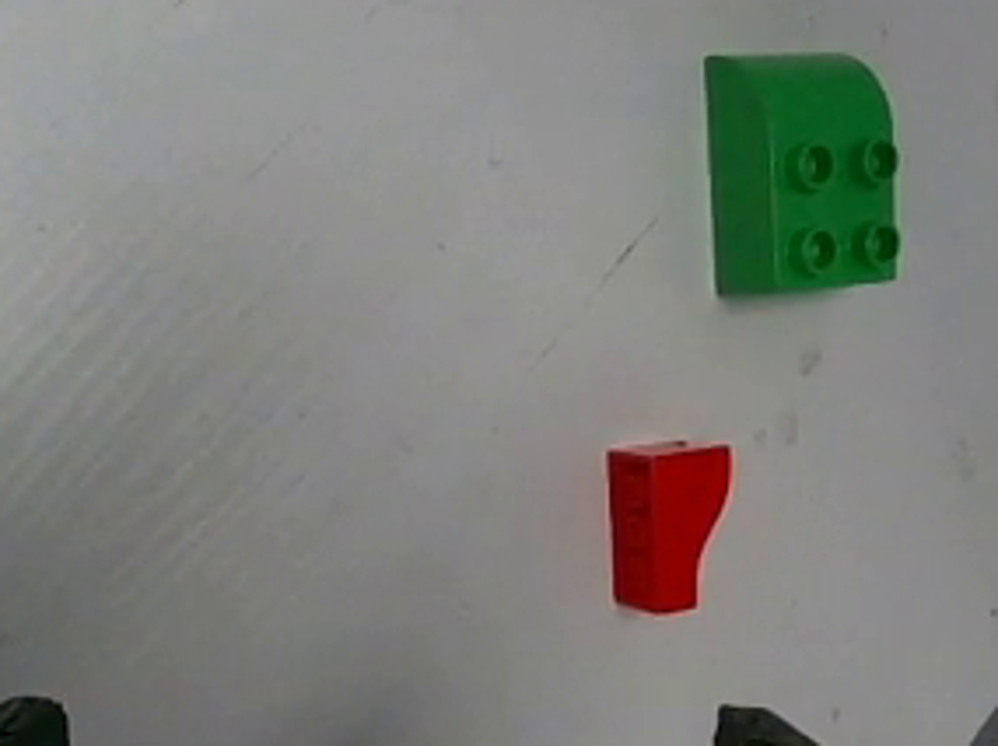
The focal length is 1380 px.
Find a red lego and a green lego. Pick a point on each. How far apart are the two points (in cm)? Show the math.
Red lego: pixel (663, 488), depth: about 26.8 cm
Green lego: pixel (803, 162), depth: about 26.1 cm
Difference in the image plane: about 6.7 cm
Depth difference = 26.8 - 26.1 = 0.7 cm
Total distance = sqrt(difference in the image plane^2 + depth difference^2) = sqrt(6.7^2 + 0.7^2) = 6.7 cm
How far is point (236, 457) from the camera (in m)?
0.243
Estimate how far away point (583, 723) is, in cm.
28.5
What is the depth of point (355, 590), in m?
0.257
